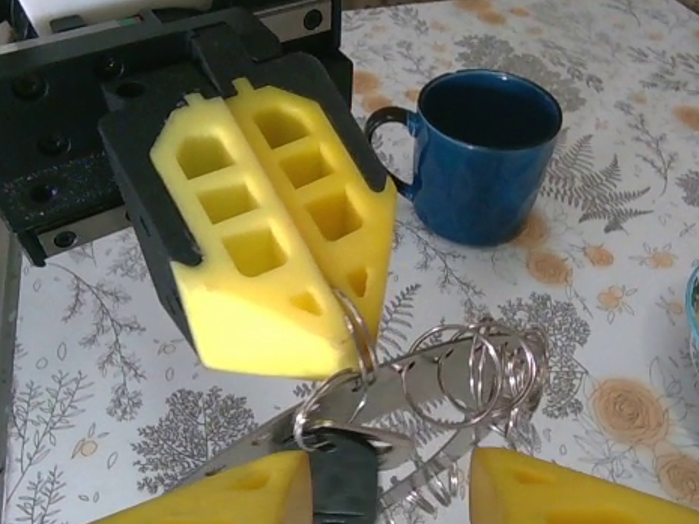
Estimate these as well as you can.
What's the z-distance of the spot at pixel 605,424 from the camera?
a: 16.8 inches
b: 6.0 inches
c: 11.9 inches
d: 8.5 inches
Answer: c
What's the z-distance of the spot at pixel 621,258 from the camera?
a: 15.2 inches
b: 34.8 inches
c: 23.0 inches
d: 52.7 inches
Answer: a
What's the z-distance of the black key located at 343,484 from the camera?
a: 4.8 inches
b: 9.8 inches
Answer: a
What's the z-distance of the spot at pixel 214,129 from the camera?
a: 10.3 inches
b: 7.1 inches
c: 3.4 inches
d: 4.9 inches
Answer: d
